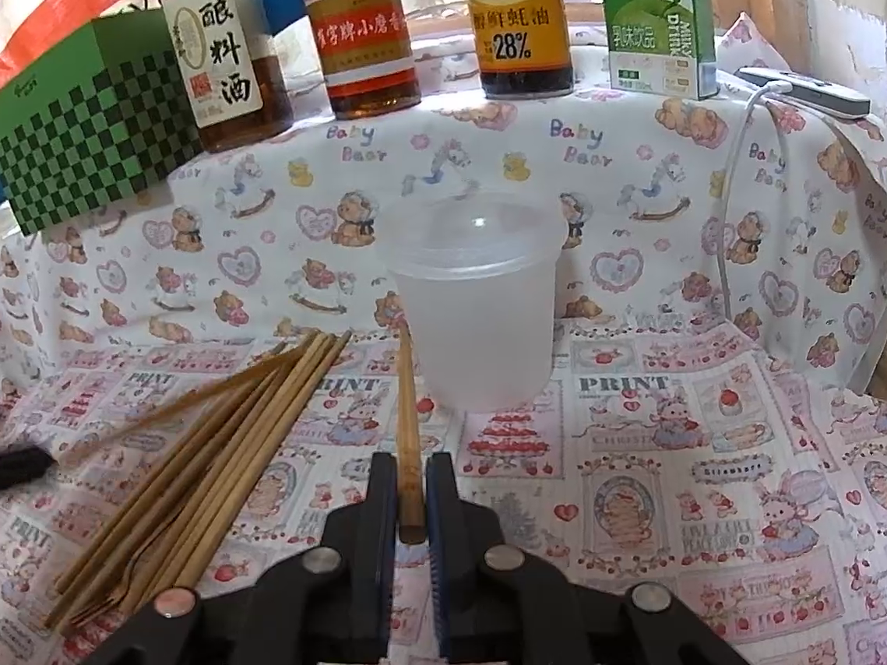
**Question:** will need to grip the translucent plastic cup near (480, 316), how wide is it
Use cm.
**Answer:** Something like 7.6 cm.

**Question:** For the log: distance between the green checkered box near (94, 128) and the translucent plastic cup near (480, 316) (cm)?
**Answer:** Approximately 28.4 cm.

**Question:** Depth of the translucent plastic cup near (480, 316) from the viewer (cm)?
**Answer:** About 21.7 cm from the camera.

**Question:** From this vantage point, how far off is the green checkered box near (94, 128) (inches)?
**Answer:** Somewhere near 9.8 in.

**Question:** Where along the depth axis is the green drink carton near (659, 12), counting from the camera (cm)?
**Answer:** 20.1 cm from the camera.

